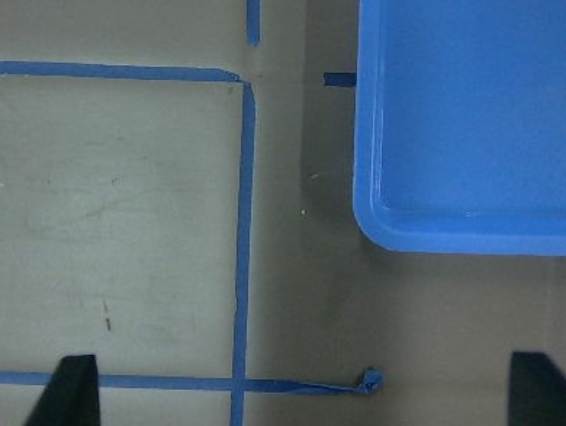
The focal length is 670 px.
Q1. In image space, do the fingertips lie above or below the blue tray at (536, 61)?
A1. Below.

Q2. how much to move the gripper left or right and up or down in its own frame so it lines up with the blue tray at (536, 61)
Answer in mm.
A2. Right by 202 millimetres; up by 64 millimetres.

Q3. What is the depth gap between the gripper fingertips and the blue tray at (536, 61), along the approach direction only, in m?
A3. 0.359 metres.

